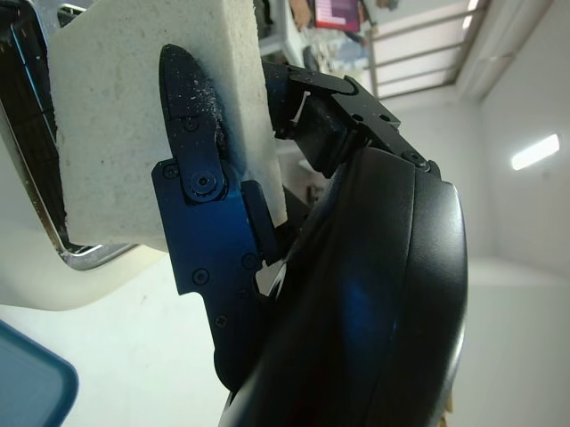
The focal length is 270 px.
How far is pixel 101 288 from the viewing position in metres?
0.144

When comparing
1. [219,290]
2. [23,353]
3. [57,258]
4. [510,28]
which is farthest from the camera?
[510,28]

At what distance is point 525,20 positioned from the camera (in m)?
2.427

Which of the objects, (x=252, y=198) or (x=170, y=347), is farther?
(x=170, y=347)

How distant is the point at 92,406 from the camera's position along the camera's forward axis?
278 millimetres

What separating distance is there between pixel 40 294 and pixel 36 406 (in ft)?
0.680

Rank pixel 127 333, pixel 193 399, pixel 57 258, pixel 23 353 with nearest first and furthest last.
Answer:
pixel 57 258
pixel 23 353
pixel 127 333
pixel 193 399

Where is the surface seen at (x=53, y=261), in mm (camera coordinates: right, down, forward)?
(-103, 25, 123)

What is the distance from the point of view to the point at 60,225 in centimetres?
12.7

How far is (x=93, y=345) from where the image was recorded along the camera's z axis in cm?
28.8

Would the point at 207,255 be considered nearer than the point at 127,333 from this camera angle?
Yes

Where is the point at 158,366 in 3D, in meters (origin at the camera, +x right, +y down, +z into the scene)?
(-0.161, 0.218, 0.366)

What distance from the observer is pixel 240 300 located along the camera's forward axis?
0.227 ft

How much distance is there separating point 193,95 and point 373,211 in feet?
0.192

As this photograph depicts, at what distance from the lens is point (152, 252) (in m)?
0.175

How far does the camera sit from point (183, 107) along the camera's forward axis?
0.246 feet

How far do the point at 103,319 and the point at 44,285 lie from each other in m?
0.223

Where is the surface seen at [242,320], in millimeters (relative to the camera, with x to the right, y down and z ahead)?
(-8, 29, 68)

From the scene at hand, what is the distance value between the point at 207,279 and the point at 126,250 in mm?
113

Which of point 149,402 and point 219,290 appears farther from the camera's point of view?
point 149,402

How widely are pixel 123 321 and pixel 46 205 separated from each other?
10.14 inches

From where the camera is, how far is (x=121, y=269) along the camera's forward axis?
0.154 metres

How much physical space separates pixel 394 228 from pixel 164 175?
0.060m
